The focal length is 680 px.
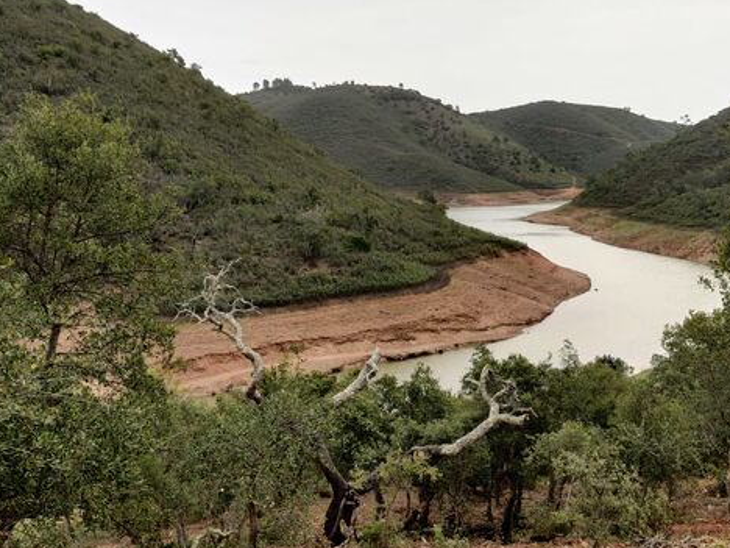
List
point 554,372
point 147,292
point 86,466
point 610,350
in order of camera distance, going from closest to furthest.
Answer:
point 86,466, point 147,292, point 554,372, point 610,350

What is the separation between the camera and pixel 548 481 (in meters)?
21.4

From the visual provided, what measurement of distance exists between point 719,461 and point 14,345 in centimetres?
2403

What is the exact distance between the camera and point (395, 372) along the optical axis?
122ft

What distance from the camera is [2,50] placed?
54406 millimetres

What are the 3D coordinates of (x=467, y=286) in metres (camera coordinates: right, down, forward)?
(7.75, 0.94, 50.19)

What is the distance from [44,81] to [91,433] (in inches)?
2033

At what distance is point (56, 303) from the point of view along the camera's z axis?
11.4 m

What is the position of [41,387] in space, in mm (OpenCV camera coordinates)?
(-3158, 1123, 7125)

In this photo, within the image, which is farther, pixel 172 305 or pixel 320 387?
pixel 320 387

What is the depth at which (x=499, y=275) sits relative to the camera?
54.4 metres

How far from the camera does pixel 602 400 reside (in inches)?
827

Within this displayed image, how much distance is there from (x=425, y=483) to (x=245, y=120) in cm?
5719

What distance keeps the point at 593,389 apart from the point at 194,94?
5543 centimetres

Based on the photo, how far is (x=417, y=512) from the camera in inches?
759

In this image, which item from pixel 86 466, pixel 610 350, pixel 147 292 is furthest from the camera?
pixel 610 350

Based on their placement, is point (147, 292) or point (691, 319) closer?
point (147, 292)

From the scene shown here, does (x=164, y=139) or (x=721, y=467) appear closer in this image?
(x=721, y=467)

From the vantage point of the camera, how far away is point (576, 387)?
20148 mm

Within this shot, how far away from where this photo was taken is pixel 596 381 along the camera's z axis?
21.6 meters

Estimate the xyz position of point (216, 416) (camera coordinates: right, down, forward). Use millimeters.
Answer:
(-3749, 3647, 18041)

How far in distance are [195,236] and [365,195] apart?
2557 centimetres

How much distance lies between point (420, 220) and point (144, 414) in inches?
2200
